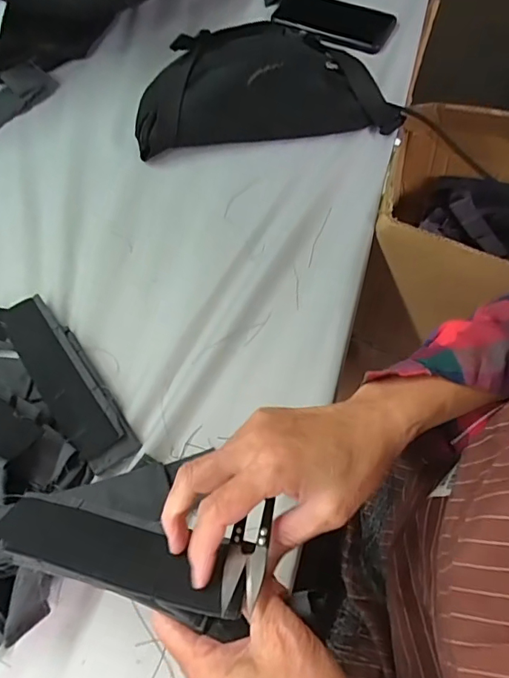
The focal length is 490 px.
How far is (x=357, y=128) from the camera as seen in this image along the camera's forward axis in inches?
22.77

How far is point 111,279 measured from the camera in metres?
0.525

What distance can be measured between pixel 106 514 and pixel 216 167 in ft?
1.347

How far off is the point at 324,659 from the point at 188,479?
0.372ft

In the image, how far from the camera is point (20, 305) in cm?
49.8

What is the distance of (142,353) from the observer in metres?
0.484

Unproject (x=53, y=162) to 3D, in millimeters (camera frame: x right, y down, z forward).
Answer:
(-251, -220, 612)

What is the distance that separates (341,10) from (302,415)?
25.12 inches

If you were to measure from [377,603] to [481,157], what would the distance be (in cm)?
84.6

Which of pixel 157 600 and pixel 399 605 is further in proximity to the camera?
pixel 399 605

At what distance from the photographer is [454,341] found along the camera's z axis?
0.339 meters

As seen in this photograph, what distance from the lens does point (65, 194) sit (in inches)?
23.23

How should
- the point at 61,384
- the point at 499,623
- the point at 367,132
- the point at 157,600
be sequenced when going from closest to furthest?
the point at 499,623 → the point at 157,600 → the point at 61,384 → the point at 367,132

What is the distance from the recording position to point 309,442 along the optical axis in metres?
0.268

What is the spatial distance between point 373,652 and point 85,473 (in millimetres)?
289

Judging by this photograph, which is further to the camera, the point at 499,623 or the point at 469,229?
the point at 469,229

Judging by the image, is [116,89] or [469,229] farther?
[469,229]

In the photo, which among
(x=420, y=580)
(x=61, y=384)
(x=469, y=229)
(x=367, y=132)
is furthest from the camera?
(x=469, y=229)

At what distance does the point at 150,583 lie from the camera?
0.278 meters

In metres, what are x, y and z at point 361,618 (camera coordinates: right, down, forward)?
(0.096, 0.250, 0.429)

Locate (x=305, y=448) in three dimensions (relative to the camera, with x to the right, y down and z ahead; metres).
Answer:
(0.028, 0.060, 0.266)

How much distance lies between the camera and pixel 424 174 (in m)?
1.025

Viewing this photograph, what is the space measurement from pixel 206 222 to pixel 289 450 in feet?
1.113
